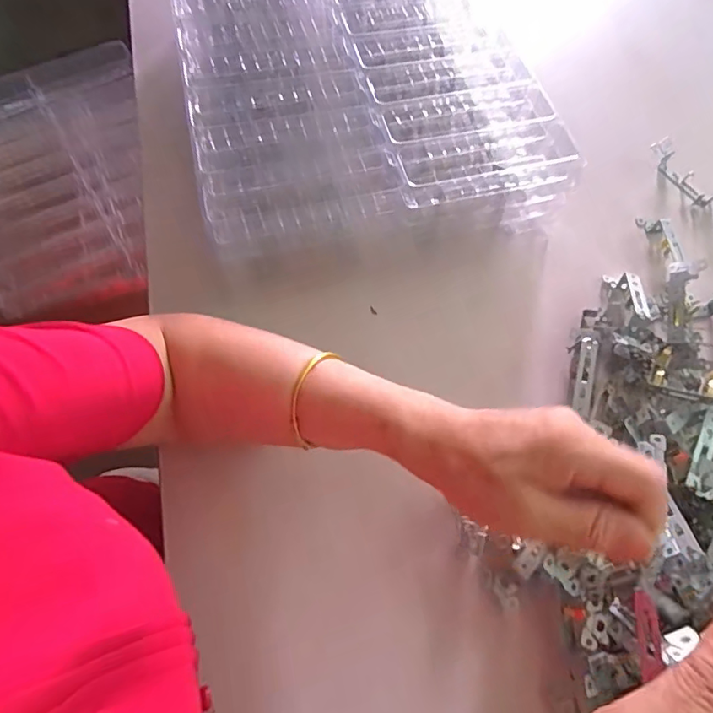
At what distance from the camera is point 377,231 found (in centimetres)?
46.0

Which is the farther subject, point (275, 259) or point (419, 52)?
point (419, 52)

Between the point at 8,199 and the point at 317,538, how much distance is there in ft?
2.328

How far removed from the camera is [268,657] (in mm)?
431

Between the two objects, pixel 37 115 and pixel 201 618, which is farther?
pixel 37 115

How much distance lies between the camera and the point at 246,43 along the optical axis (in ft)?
1.744

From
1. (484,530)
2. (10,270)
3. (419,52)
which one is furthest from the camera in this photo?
(10,270)

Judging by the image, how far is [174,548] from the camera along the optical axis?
44.7 cm

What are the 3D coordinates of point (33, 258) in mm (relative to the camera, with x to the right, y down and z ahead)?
(-429, -134, 704)

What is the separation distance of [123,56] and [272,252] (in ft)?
2.092

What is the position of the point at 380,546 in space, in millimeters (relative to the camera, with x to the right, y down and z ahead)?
(21, 149, 438)

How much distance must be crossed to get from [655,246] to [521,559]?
1.184 feet

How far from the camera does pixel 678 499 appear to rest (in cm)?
40.7

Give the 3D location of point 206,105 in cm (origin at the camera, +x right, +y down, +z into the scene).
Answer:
(-14.7, -24.8, 49.2)

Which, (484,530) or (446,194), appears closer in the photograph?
(484,530)

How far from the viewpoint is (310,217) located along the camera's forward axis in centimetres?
44.2

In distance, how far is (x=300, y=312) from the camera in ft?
1.640

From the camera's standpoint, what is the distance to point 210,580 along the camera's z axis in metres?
0.447

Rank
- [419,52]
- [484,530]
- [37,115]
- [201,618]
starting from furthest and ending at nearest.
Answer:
[37,115] > [419,52] > [201,618] > [484,530]

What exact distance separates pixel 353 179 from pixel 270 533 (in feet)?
1.030

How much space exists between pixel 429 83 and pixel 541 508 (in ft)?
1.438

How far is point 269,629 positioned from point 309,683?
0.156 feet

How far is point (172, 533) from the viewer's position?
44.7 centimetres
